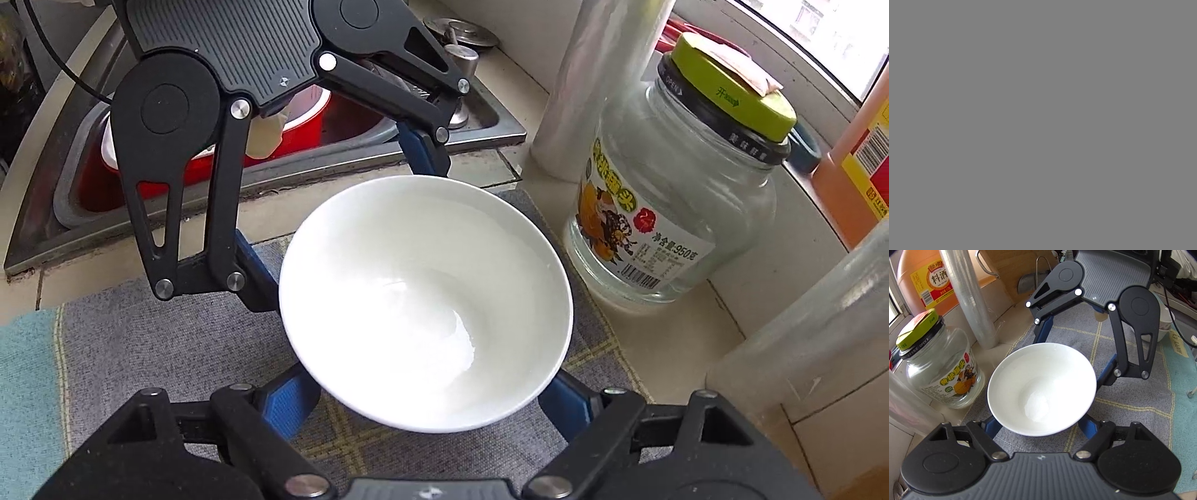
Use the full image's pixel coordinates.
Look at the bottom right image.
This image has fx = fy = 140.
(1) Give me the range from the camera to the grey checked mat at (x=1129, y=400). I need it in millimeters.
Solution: Close to 179 millimeters.
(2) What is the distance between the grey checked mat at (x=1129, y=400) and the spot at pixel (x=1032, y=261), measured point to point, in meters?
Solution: roughly 0.424 meters
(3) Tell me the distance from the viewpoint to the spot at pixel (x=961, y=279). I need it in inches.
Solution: That's 6.5 inches.
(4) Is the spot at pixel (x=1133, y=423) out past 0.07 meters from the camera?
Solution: Yes.
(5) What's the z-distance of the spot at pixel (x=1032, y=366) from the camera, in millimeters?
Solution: About 173 millimeters from the camera.
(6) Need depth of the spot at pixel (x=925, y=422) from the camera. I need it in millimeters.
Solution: 158 millimeters.
